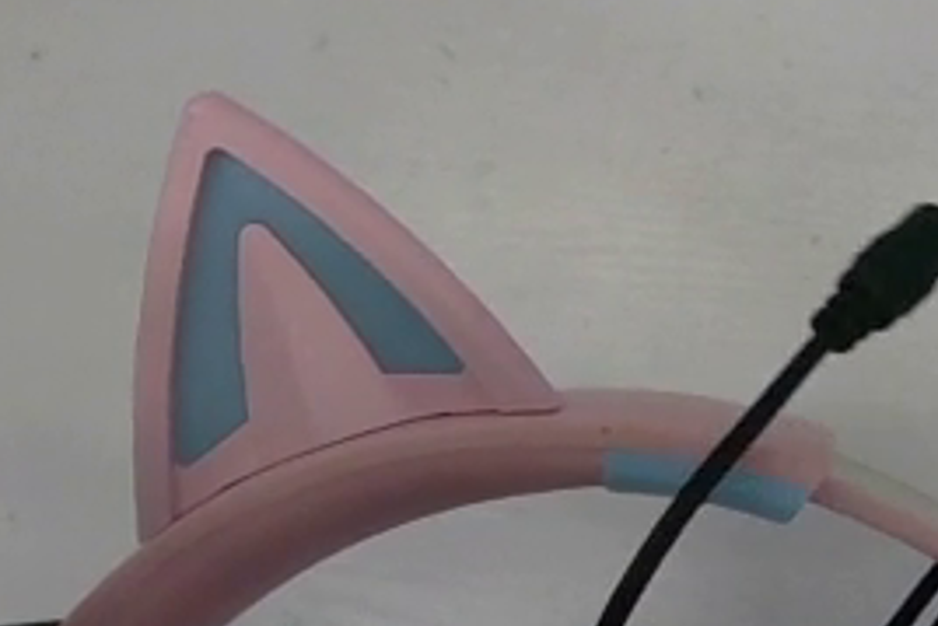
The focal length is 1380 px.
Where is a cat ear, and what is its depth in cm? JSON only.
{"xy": [306, 326], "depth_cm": 15.1}
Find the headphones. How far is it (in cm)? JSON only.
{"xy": [330, 396], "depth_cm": 15.1}
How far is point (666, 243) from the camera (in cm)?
32.1
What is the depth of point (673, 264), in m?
0.321
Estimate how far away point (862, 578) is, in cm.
31.3
